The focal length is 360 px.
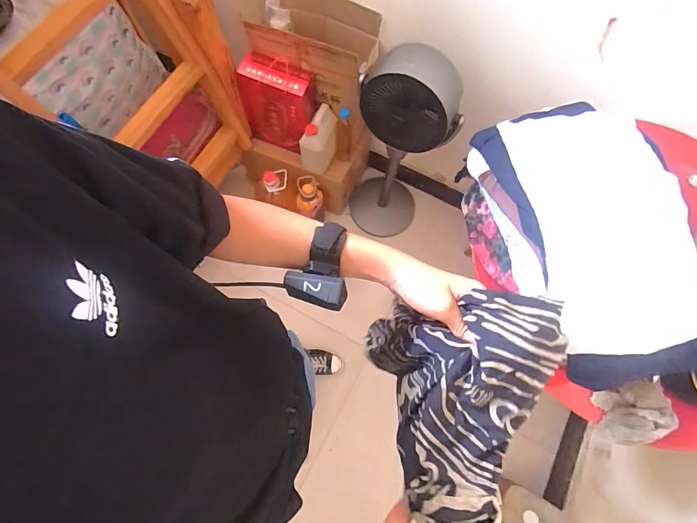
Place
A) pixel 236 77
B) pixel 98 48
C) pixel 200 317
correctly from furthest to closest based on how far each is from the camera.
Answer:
pixel 236 77 → pixel 98 48 → pixel 200 317

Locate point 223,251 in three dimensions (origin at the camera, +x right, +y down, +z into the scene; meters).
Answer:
(-0.144, -0.012, 0.412)

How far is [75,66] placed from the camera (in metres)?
0.931

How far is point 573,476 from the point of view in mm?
1174

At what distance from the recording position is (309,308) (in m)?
1.438

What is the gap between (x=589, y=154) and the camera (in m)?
0.706

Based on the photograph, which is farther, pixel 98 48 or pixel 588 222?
pixel 98 48

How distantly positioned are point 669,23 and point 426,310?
2.941 ft

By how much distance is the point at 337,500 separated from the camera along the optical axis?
1.229m

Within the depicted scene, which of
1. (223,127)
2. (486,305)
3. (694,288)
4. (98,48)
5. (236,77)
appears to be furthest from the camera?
(223,127)

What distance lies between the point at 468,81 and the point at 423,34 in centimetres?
20.4

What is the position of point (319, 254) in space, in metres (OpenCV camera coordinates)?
(-0.031, -0.008, 0.393)

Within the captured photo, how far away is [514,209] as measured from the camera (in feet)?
2.227

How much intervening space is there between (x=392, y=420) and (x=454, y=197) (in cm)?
94.3

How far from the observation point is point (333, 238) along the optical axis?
39.0 cm

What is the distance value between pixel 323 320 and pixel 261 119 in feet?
2.565

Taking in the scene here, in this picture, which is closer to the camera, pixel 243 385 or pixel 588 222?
pixel 243 385

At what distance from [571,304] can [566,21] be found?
722 millimetres

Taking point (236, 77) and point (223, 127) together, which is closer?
point (236, 77)

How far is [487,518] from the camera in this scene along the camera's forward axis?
327mm

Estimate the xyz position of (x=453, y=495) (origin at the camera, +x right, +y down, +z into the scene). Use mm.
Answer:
(97, 217, 331)

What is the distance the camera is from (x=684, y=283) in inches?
24.76

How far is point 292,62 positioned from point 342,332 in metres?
0.964
